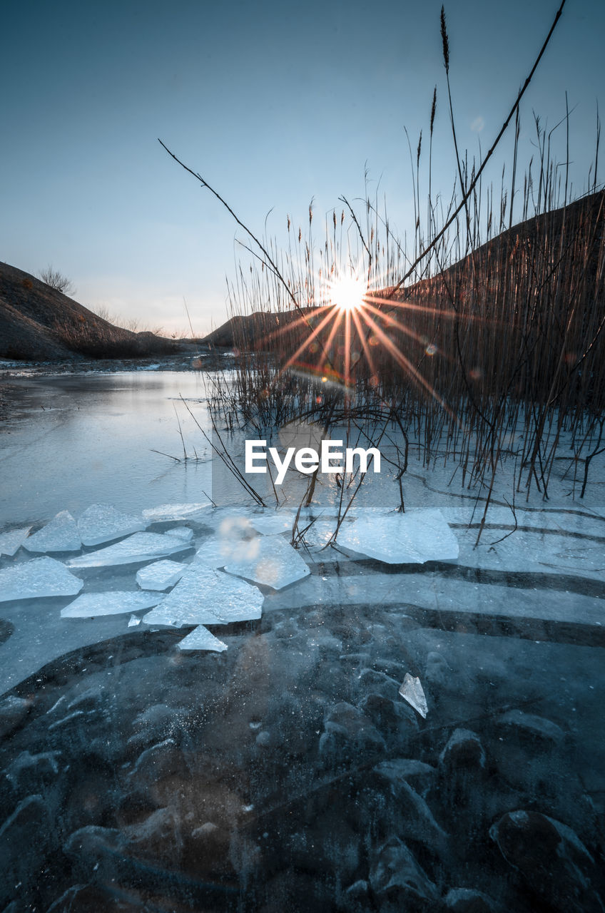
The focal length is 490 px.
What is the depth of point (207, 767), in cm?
84.6
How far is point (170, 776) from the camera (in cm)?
83.5
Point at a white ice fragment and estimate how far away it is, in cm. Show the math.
Pixel: (130, 551)
Edge pixels: (68, 563), (185, 542)
Apparent size = sqrt((185 - 68)**2 + (563 - 542)**2) = 119 px
Actual size ~ 35.0 cm
Distance = focal length * actual size / apparent size = 490 * 35.0 / 119 = 144.1 cm
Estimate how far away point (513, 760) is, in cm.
84.6
